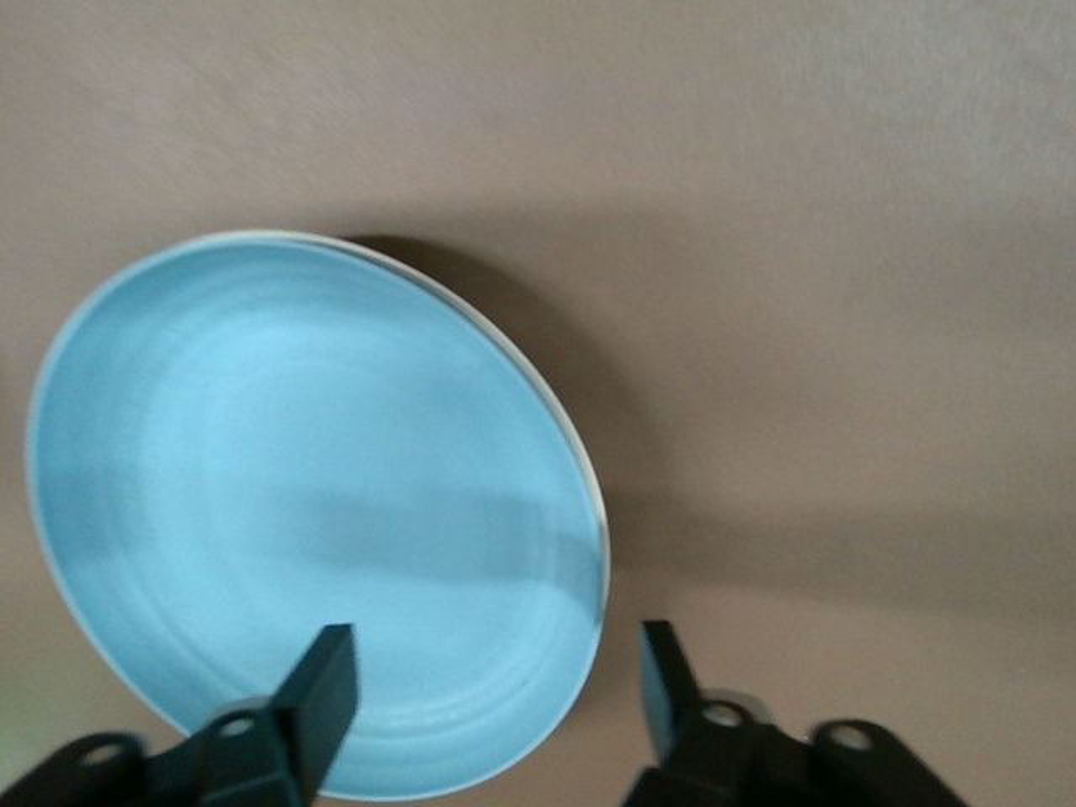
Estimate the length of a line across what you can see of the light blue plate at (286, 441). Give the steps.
Real size: about 19.1 cm
Edge pixels: (37, 386), (599, 629)
Apparent size = sqrt((599 - 37)^2 + (629 - 386)^2) = 612 px
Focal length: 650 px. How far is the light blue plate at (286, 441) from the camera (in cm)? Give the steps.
Depth = focal length * real size / apparent size = 650 * 19.1 / 612 = 20.3 cm
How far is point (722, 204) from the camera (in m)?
0.175
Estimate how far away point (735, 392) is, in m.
0.192
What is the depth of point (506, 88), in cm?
17.7
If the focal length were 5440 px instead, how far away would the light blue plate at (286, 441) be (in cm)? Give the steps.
Depth = focal length * real size / apparent size = 5440 * 19.1 / 612 = 169.8 cm
